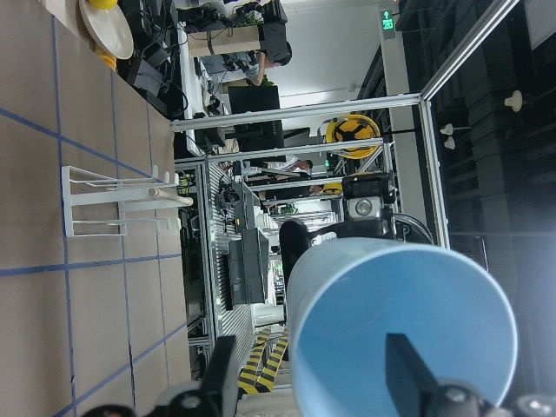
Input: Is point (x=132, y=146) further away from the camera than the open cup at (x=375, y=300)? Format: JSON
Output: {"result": true}
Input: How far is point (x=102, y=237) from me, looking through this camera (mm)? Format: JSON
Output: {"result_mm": 869}
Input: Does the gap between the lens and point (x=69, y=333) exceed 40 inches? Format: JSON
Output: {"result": false}
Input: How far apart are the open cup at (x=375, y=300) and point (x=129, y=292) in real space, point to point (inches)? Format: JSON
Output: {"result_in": 34.4}
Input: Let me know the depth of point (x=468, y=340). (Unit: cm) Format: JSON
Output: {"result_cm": 17.9}
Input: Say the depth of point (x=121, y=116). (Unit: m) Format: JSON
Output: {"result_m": 1.033}
